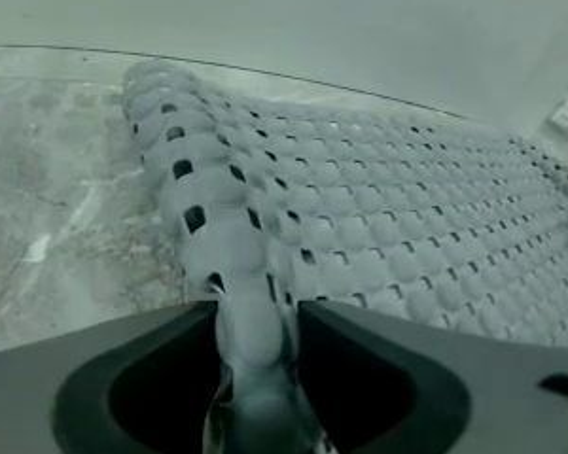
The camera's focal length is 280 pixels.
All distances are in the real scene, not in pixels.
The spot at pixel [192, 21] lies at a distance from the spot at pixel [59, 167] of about 193 mm.
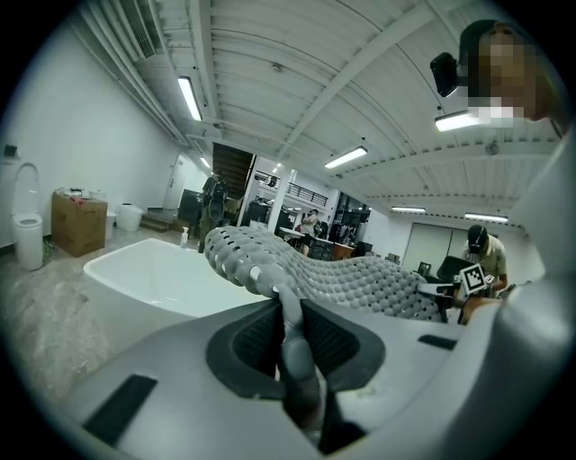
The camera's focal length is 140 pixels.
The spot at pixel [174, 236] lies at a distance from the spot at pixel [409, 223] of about 8154 mm.
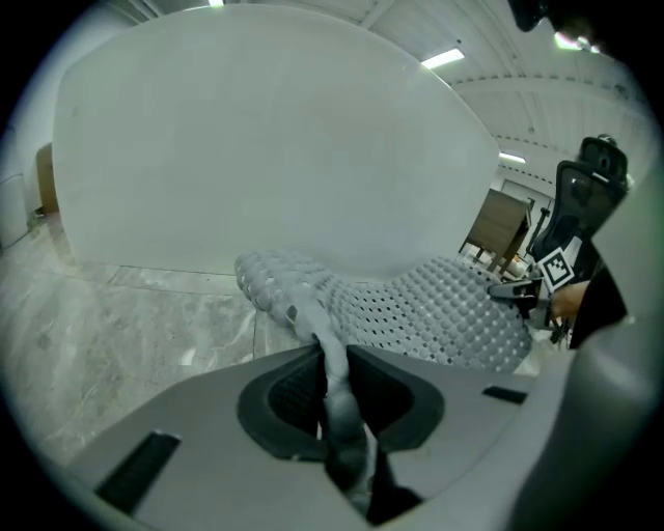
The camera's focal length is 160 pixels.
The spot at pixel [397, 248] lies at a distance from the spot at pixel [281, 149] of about 367 mm.
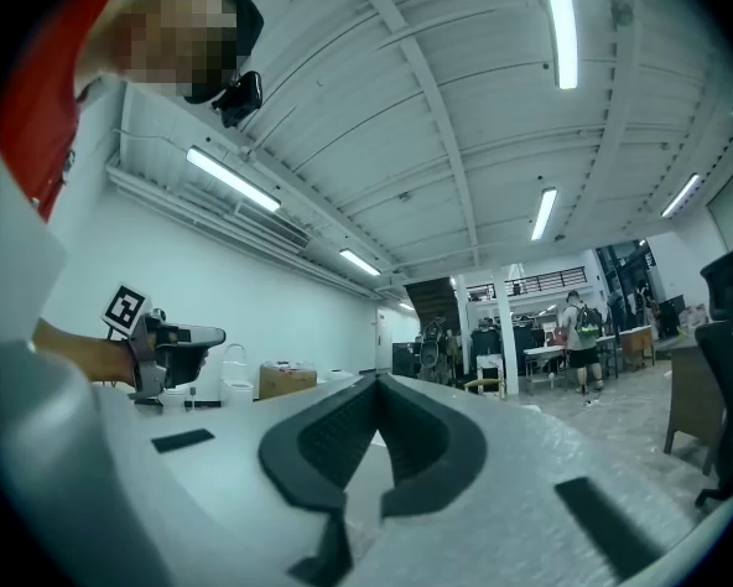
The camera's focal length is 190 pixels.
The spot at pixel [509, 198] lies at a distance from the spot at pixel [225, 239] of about 4382 mm.
